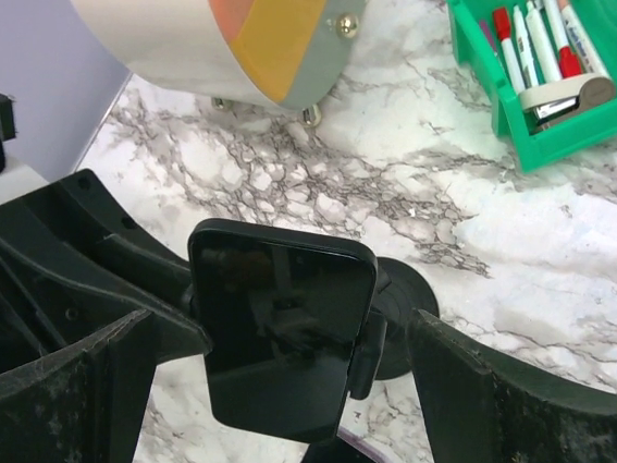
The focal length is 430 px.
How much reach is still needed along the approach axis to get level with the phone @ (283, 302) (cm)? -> 1.5 centimetres
